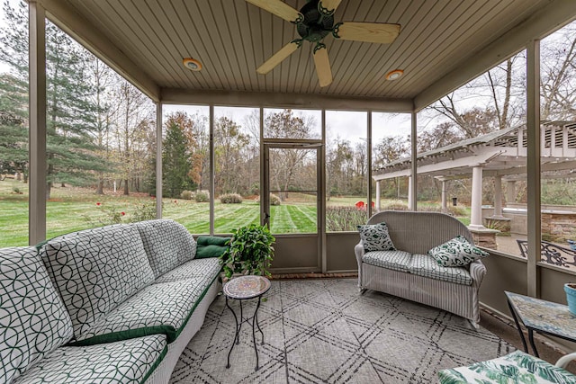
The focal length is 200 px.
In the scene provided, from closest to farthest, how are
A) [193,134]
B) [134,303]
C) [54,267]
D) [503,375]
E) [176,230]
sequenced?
[503,375]
[54,267]
[134,303]
[176,230]
[193,134]

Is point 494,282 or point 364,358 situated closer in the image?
point 364,358

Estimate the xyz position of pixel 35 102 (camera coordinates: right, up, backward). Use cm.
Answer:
(-186, 66, -149)

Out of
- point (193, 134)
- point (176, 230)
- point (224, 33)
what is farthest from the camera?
point (193, 134)

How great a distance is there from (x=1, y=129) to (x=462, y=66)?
4.39 meters

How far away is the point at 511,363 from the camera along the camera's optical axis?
108cm

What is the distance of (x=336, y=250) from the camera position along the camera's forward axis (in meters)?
3.37

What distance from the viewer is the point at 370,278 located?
2.52 metres

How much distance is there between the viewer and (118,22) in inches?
74.5

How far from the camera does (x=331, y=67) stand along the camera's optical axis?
260 cm

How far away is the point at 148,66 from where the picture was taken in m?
2.59

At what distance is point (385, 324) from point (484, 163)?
216 centimetres

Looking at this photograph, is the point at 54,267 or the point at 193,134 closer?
the point at 54,267

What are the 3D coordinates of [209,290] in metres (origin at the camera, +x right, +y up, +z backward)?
(-0.80, -1.00, -2.07)

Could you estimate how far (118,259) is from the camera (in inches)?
61.6

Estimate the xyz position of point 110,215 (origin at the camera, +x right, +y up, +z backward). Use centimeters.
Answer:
(-201, -26, -230)

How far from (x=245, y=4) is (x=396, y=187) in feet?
10.4

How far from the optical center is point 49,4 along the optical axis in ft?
5.22

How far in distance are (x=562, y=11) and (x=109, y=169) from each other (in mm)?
4484

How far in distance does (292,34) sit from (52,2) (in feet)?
6.45

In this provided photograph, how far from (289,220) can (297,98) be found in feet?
6.58

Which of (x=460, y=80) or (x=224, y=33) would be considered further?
(x=460, y=80)

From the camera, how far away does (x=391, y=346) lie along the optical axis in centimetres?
174
